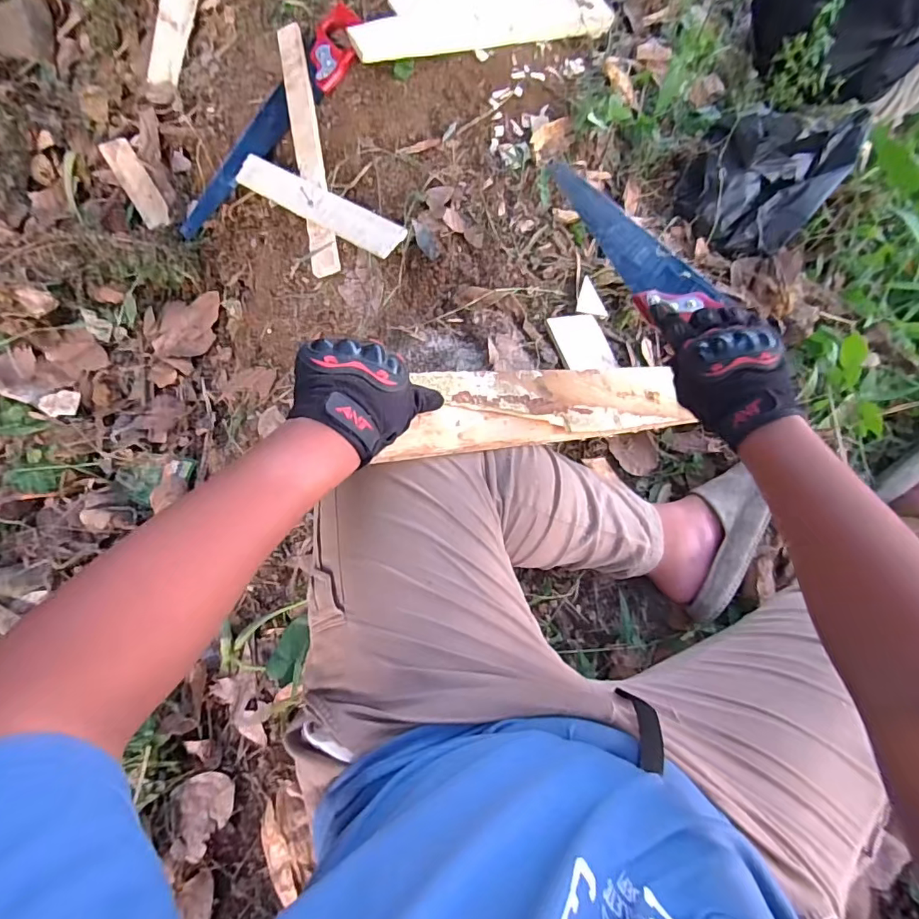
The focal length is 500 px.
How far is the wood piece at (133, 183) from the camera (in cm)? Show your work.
Opposite edges: (111, 140), (162, 227)
Real size ≈ 18.7 cm
Size in the image = √((162 − 111)² + (227 − 140)²) = 101 px
Depth = focal length × real size ÷ size in the image = 500 × 18.7 ÷ 101 = 92.6 cm
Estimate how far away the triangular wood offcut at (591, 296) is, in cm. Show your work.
Opposite edges: (588, 275), (588, 314)
Real size ≈ 6.3 cm
Size in the image = 314 − 275 = 39 px
Depth = focal length × real size ÷ size in the image = 500 × 6.3 ÷ 39 = 80.8 cm
